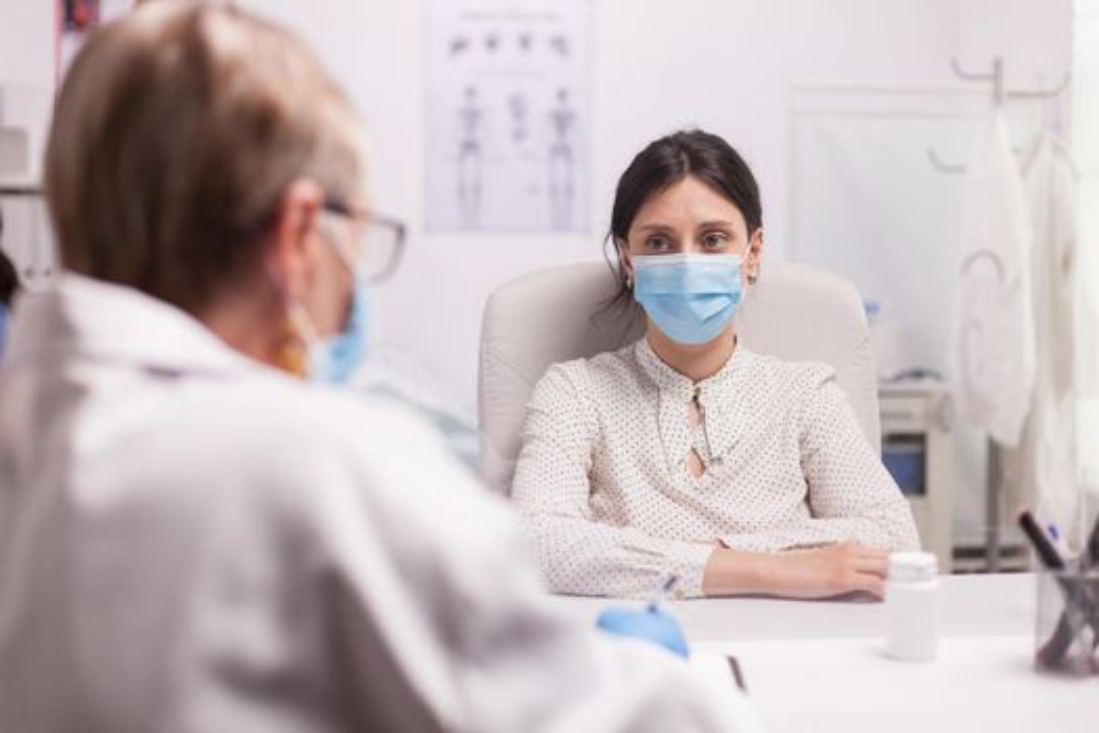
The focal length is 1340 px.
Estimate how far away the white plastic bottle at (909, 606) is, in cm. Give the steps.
Edges: (913, 551), (911, 661)
True span ~ 10.2 cm
Span in the image = sqrt((913 - 911)**2 + (661 - 551)**2) = 110 px
Distance from the camera = focal length * true span / span in the image = 1340 * 10.2 / 110 = 124.3 cm
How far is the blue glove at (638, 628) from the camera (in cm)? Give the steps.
Edges: (596, 619), (689, 650)
True span ~ 7.6 cm
Span in the image = sqrt((689 - 596)**2 + (650 - 619)**2) = 98 px
Distance from the camera = focal length * true span / span in the image = 1340 * 7.6 / 98 = 103.9 cm
